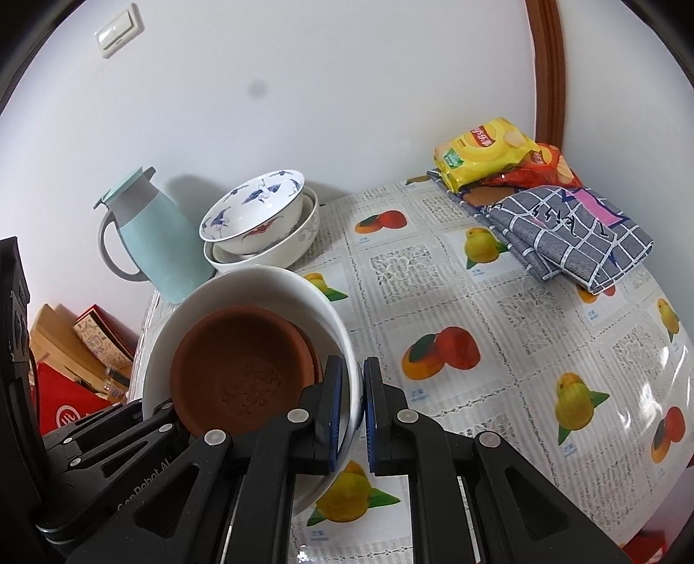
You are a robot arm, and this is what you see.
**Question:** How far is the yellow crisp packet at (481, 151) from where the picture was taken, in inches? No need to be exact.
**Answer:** ~14 in

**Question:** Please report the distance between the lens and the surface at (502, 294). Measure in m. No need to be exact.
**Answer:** ~0.28 m

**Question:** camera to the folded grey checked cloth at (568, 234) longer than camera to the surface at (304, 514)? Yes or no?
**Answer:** yes

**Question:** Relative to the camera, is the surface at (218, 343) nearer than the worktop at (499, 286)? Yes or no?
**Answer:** yes

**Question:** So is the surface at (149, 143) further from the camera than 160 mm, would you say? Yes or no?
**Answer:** yes

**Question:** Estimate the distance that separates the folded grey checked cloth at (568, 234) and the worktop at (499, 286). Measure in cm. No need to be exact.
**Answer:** ~14 cm

